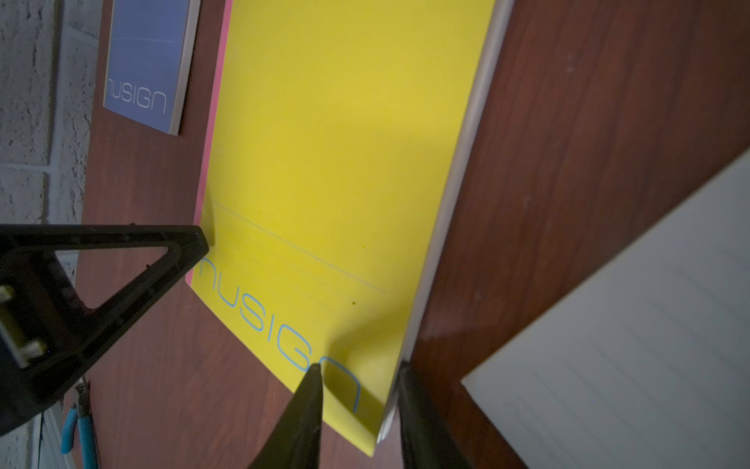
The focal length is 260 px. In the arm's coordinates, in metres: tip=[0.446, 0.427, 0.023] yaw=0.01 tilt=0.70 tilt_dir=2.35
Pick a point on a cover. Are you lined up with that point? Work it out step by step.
Cover: pixel (345, 142)
Where the gripper would land if it went straight down: (369, 381)
Offset right in the picture ≈ -0.008 m
Offset up in the picture ≈ 0.082 m
Picture right, in the arm's axes = (cos(yaw), sin(yaw)) = (cos(0.01), sin(0.01)) = (1.000, 0.010)
Picture up, in the arm's axes = (-sin(yaw), cos(yaw)) = (-0.010, 1.000)
Move = offset right × picture right + offset up × picture up = -0.008 × (1.000, 0.010) + 0.082 × (-0.010, 1.000) = (-0.009, 0.082) m
Goal = tip + move = (0.446, 0.427) + (-0.009, 0.082) = (0.437, 0.509) m
Distance to move = √((-0.009)² + 0.082²) = 0.082 m
Lined up (within 0.02 m)? 0.082 ≥ 0.02, so no
